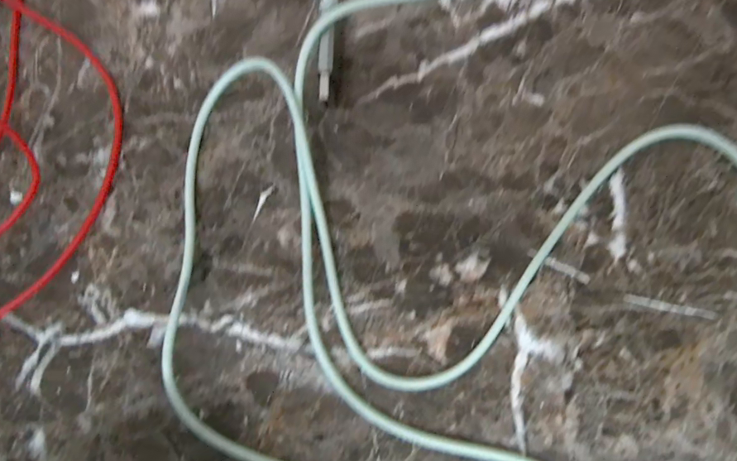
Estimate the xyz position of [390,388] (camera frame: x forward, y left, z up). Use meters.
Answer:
(0.250, -0.012, -0.068)

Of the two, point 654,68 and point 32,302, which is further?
point 32,302

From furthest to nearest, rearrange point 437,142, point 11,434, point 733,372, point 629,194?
point 11,434
point 437,142
point 629,194
point 733,372

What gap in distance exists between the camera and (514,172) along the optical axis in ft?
0.846

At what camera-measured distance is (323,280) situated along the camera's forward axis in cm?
27.1

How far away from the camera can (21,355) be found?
307 mm

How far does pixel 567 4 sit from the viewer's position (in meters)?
0.271

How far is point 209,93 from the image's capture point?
0.315m

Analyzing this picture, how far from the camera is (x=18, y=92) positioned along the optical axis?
1.144 feet

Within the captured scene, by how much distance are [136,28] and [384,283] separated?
0.195 meters

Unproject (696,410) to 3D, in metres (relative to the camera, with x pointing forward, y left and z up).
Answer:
(0.209, -0.139, -0.071)

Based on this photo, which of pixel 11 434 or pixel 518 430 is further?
pixel 11 434

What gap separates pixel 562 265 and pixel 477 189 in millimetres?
53

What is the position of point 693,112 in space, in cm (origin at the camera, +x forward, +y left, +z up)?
(24.0, -15.2, 5.2)

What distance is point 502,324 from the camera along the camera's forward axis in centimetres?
23.9

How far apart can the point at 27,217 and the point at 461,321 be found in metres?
0.233

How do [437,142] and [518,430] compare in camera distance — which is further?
[437,142]

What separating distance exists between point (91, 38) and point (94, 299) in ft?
0.448

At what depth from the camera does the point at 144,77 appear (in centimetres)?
32.9

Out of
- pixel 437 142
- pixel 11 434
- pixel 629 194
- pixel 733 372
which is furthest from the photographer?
pixel 11 434

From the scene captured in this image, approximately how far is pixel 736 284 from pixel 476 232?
0.117 meters

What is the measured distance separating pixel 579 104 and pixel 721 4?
0.270ft

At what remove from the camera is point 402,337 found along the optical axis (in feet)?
0.833
